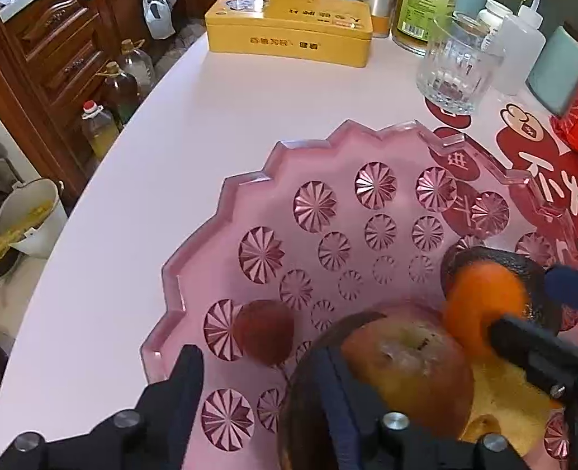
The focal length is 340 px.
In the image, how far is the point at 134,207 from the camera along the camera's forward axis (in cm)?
23.9

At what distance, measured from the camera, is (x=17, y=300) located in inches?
34.80

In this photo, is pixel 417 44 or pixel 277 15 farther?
pixel 417 44

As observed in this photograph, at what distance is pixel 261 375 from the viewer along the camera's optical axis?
16.0cm

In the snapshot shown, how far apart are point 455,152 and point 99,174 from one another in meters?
0.271

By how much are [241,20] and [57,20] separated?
0.961 m

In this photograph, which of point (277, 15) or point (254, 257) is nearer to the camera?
point (254, 257)

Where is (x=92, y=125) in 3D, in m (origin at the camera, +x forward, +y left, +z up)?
(1.051, 0.691, 0.413)

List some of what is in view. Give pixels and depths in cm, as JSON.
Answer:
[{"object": "pink plate", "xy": [202, 236], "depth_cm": 15.6}, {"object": "small dark-red fruit", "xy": [264, 332], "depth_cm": 17.0}]

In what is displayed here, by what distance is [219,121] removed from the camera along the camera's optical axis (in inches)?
11.39

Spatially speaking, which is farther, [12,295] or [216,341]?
[12,295]

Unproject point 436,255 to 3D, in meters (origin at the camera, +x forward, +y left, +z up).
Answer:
(0.217, -0.099, -0.012)

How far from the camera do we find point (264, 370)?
6.40 inches

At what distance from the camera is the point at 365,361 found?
0.113 m

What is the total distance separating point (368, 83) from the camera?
0.335 metres

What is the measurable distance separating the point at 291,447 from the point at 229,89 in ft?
1.004

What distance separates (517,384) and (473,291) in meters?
0.052

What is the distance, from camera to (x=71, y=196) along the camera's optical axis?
1.031 m
